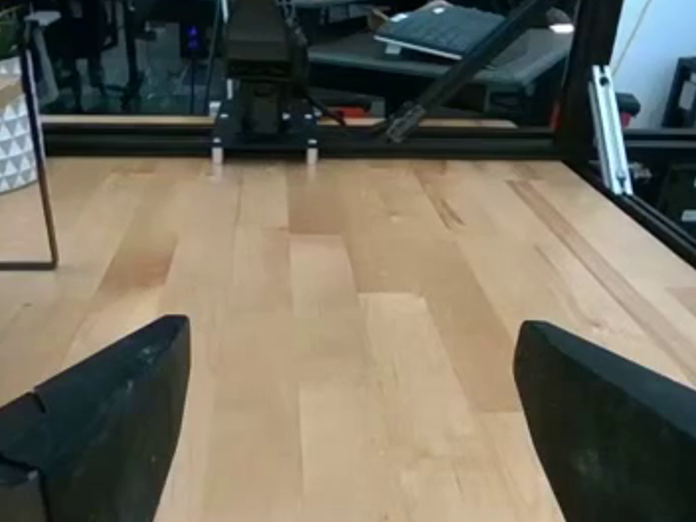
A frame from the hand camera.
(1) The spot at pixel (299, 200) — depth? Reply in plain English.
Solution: Roughly 65.6 cm from the viewpoint.
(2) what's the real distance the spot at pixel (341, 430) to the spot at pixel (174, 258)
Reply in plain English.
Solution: Somewhere around 24.0 cm.
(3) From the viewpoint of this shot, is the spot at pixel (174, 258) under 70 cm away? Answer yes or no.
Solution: yes
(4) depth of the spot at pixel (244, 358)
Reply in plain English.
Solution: The spot at pixel (244, 358) sits about 40.8 cm away.
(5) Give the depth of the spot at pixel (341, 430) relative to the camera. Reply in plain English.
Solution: Around 35.5 cm.
